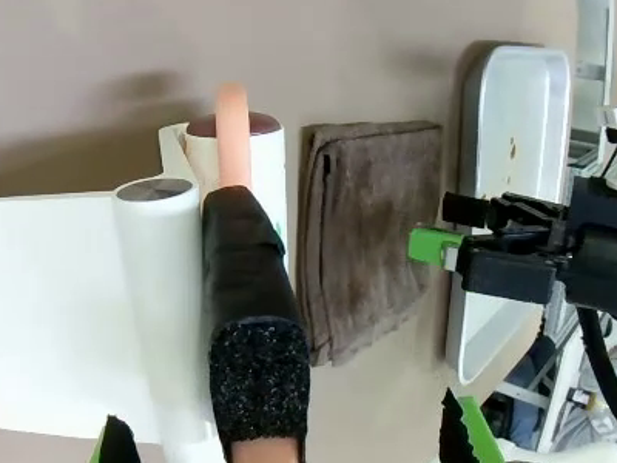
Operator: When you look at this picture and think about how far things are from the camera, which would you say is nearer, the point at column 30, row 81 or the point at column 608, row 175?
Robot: the point at column 30, row 81
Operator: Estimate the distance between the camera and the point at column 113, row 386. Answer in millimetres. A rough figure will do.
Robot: ~190 mm
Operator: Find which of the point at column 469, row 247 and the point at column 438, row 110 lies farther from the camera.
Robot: the point at column 438, row 110
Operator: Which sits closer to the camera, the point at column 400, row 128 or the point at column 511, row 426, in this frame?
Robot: the point at column 400, row 128
